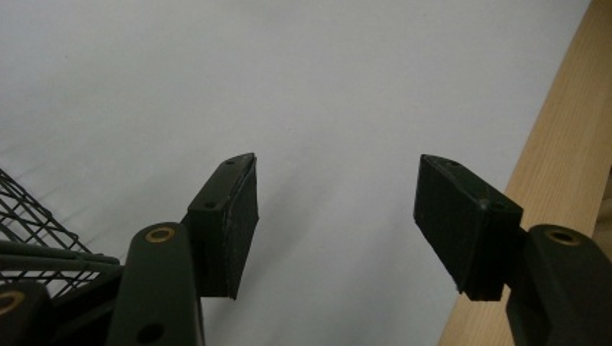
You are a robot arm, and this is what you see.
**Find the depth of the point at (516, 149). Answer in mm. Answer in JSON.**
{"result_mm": 186}

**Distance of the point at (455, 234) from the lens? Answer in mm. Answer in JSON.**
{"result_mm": 82}

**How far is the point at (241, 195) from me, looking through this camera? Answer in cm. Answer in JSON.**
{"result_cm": 9}

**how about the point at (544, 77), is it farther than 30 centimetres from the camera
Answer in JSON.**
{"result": false}

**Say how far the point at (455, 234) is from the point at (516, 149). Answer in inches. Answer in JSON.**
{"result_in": 5}

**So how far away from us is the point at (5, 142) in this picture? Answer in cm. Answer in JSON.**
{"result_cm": 13}

